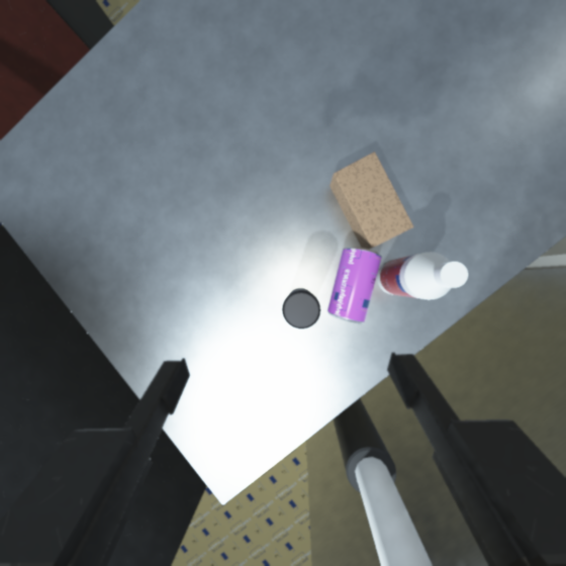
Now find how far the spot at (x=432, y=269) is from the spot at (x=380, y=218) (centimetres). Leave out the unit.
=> 12.8
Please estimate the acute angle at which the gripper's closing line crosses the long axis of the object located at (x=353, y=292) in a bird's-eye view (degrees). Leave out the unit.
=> 74
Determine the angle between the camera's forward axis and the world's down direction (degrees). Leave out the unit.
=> 4
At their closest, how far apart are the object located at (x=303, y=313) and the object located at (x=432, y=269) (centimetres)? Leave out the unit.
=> 12.3
